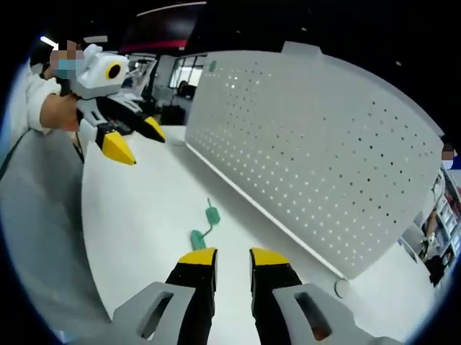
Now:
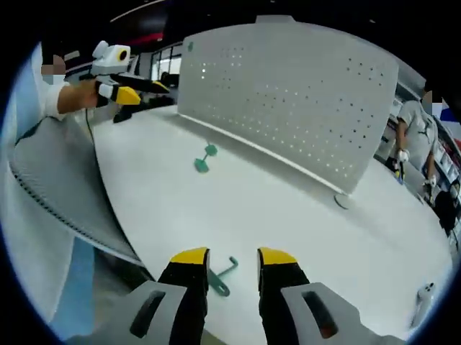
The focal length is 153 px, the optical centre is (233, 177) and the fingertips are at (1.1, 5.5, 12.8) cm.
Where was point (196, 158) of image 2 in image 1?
[194, 229]
